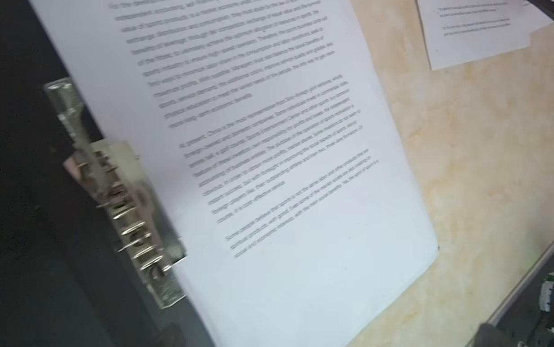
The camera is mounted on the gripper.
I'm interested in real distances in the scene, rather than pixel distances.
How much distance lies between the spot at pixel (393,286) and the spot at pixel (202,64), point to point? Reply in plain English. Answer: The distance separating the spot at pixel (393,286) and the spot at pixel (202,64) is roughly 232 mm.
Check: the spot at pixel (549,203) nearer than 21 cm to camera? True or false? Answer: False.
